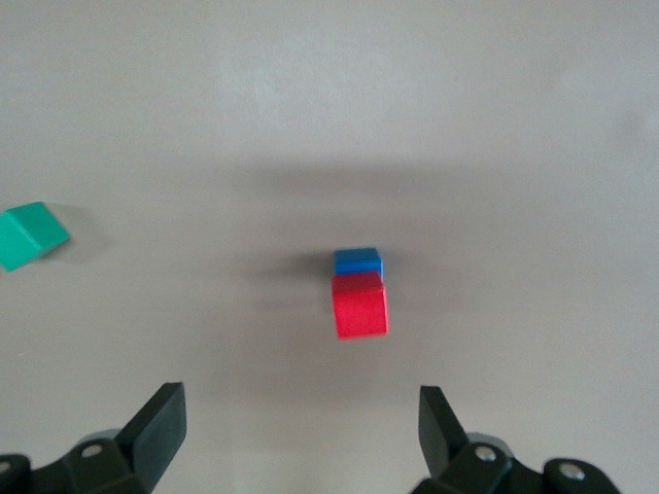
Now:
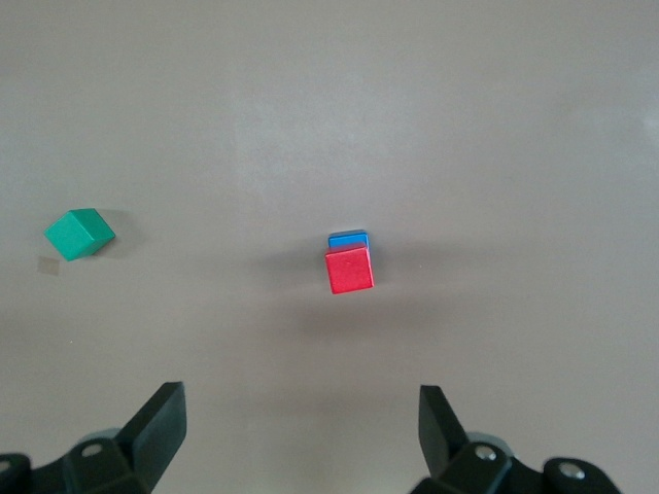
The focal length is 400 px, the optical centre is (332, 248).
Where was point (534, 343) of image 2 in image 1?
[551, 377]
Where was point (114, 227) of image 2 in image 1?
[69, 227]
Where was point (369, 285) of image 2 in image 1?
[383, 330]
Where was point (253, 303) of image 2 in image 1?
[240, 321]
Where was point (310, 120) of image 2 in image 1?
[320, 110]
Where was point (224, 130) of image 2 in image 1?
[210, 114]
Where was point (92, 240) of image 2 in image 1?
[39, 249]
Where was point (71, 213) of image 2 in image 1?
[9, 214]
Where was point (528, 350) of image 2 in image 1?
[543, 384]
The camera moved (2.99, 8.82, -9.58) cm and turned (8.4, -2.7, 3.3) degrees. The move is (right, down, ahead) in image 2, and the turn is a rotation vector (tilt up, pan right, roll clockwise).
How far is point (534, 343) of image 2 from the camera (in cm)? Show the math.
In image 1: (551, 377)
Lens distortion: small
Corrected for the turn = (551, 377) rotated by (-8.4, 2.7, -3.3) degrees = (600, 435)
Parallax in y = 435 - 343 = 92 px
Pixels from centre = 435 - 248 = 187 px
Depth = (focal length * move down - pixels from centre * move ahead) / parallax = (400 * 8.82 - 187 * (-9.58)) / 92 = (3528 - (-1791.46)) / 92 = 5319.46 / 92 = 57.8 cm
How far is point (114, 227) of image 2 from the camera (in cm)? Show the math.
In image 1: (69, 227)
Lens distortion: small
Corrected for the turn = (69, 227) rotated by (-8.4, 2.7, -3.3) degrees = (95, 300)
Parallax in y = 300 - 227 = 73 px
Pixels from centre = 300 - 248 = 52 px
Depth = (focal length * move down - pixels from centre * move ahead) / parallax = (400 * 8.82 - 52 * (-9.58)) / 73 = (3528 - (-498.16)) / 73 = 4026.16 / 73 = 55.2 cm
